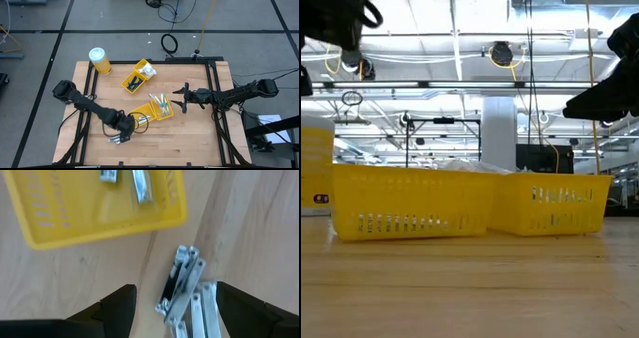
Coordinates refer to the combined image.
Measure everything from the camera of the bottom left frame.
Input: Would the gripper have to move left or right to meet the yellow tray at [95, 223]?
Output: Left
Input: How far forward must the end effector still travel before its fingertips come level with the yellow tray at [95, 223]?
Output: 0.066 m
